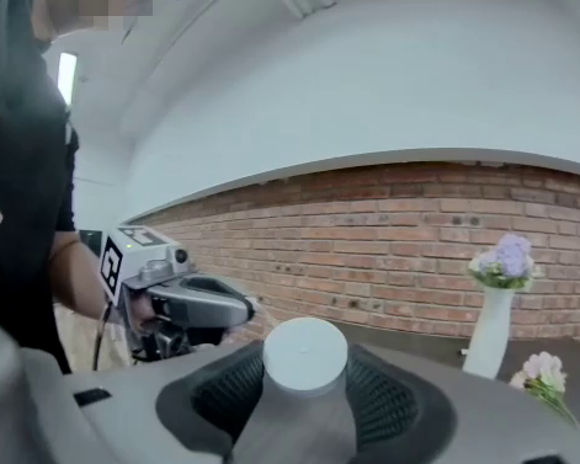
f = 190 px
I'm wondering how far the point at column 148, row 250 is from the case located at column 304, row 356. about 0.195 m
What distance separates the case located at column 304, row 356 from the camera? about 0.089 m
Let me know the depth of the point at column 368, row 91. about 0.650 m
